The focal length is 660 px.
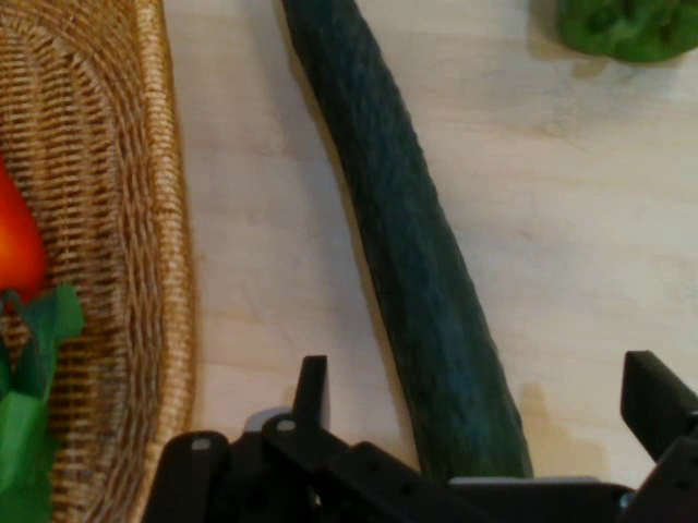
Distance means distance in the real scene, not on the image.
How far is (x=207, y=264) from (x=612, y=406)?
0.566 ft

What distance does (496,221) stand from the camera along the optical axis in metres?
0.272

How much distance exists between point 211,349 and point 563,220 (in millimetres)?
154

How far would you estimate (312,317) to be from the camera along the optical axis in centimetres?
27.4

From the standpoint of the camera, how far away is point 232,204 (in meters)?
0.290

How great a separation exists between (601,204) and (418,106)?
0.287ft

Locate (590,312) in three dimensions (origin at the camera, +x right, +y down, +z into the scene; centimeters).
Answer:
(9.4, 2.0, 26.0)

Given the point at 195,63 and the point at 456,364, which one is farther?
the point at 195,63

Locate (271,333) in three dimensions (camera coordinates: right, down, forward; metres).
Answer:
(-0.033, 0.031, 0.275)

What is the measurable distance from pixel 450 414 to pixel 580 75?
16.1 centimetres

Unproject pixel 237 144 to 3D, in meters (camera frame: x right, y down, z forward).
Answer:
(-0.050, -0.052, 0.296)

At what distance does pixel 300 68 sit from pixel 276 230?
0.077 metres

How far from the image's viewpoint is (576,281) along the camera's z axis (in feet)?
0.863

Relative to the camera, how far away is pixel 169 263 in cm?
22.1

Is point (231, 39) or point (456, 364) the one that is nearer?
point (456, 364)

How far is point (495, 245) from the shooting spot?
10.63 inches

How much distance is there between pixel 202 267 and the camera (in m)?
0.285

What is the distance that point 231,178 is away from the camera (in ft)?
0.961

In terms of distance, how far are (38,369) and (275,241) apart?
103 millimetres

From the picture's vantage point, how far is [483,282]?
0.267 metres
